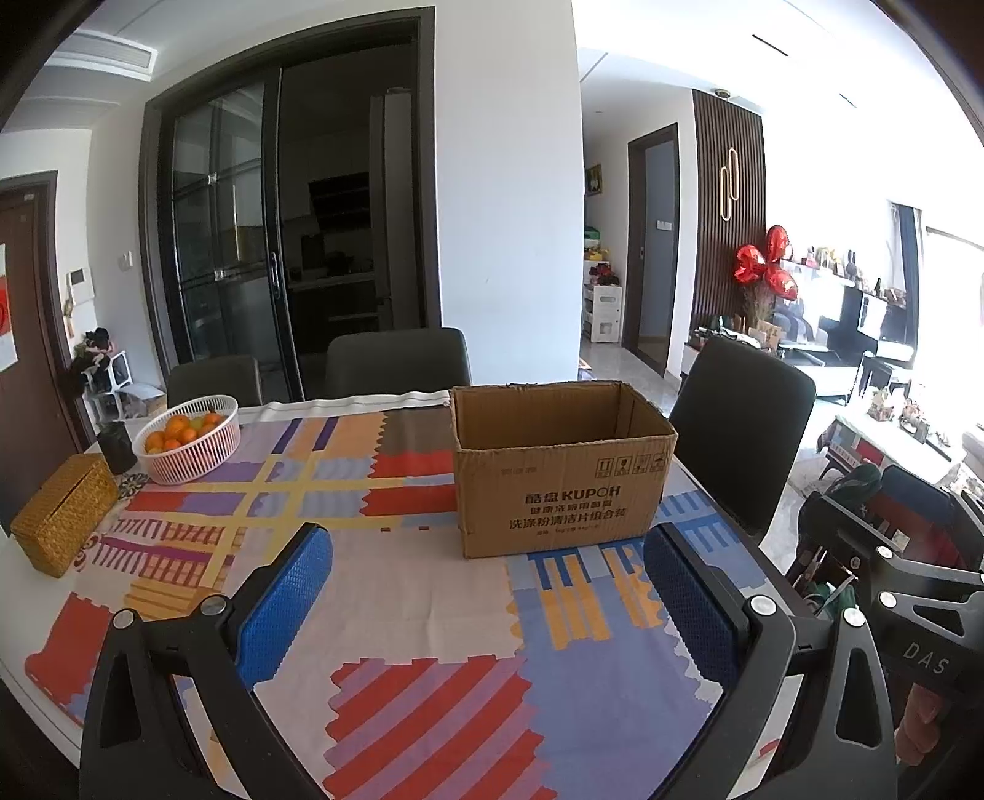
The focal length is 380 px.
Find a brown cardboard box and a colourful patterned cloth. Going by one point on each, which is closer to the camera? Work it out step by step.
Brown cardboard box: pixel (555, 465), depth ≈ 35.8 cm
Colourful patterned cloth: pixel (432, 673), depth ≈ 28.7 cm
Depths: 28.7 < 35.8
Closer to the camera: colourful patterned cloth
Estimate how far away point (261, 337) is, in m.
1.606
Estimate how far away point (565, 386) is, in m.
0.481
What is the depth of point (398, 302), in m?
1.679
